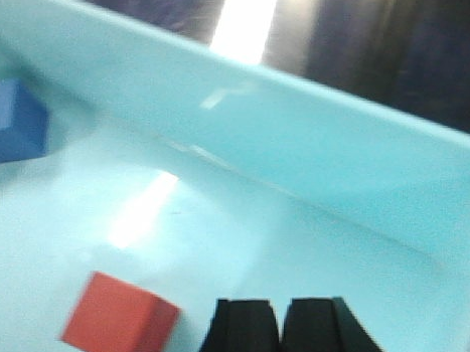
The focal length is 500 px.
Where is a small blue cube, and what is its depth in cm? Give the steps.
Location: (2, 123)
Edge pixels: (3, 79), (3, 161)
Span in pixels = 161 - 79 = 82 px
Physical span ≈ 5.0 cm
Depth = focal length · physical span / span in pixels = 500 · 5.0 / 82 = 30.5 cm
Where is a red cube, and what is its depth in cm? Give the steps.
Location: (121, 324)
Edge pixels: (78, 303), (164, 343)
Span in pixels = √((164 - 78)² + (343 - 303)²) = 95 px
Physical span ≈ 4.7 cm
Depth = focal length · physical span / span in pixels = 500 · 4.7 / 95 = 24.7 cm
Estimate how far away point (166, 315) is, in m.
0.252
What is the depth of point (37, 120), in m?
0.315
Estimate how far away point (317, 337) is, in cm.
9.8
